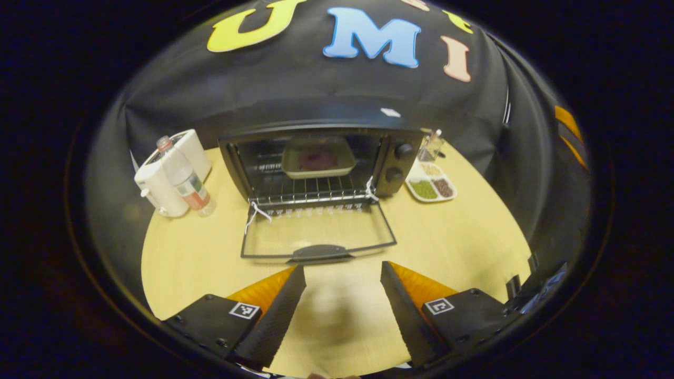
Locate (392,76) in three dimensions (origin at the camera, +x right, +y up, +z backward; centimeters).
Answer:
(19.8, 48.1, -44.2)

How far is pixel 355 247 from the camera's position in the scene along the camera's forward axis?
303 millimetres

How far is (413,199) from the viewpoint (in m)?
0.40

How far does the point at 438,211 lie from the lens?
372 mm

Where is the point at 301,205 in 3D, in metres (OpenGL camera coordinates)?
(-0.076, -0.029, -0.353)

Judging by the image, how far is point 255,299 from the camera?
0.08m

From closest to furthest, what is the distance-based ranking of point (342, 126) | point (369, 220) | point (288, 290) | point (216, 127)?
point (288, 290), point (342, 126), point (369, 220), point (216, 127)

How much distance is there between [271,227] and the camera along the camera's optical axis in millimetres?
330

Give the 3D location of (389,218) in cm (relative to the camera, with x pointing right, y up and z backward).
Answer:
(11.6, -6.4, -35.8)

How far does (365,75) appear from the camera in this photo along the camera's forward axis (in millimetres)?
437

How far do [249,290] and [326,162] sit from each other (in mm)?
303

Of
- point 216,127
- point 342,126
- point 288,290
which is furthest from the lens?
point 216,127

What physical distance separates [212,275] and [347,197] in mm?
351

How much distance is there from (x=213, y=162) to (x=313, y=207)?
1.498ft

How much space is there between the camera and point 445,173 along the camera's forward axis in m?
0.48

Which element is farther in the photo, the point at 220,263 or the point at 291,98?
the point at 291,98

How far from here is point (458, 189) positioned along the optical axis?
1.410 ft

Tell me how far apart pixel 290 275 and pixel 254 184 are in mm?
275

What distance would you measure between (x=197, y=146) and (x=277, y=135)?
359 mm

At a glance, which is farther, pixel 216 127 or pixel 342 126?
pixel 216 127

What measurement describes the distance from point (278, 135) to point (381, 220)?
0.28 meters

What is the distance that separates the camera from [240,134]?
218 mm

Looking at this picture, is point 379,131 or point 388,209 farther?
point 388,209
